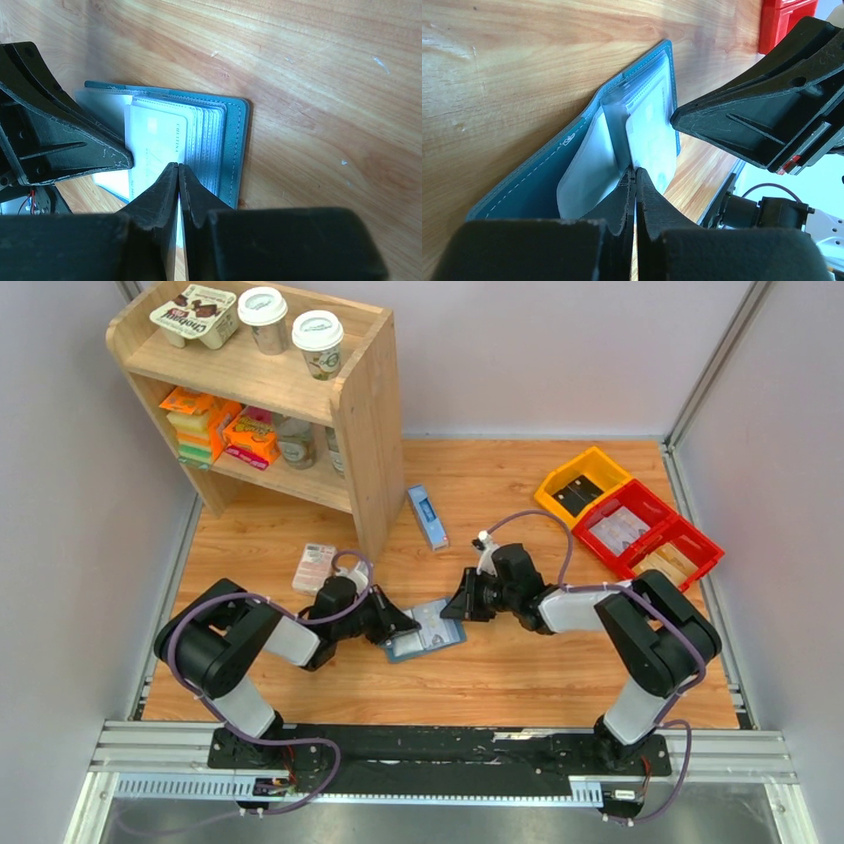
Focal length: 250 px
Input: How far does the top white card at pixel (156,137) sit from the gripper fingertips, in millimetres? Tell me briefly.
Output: Distance is 26 mm.
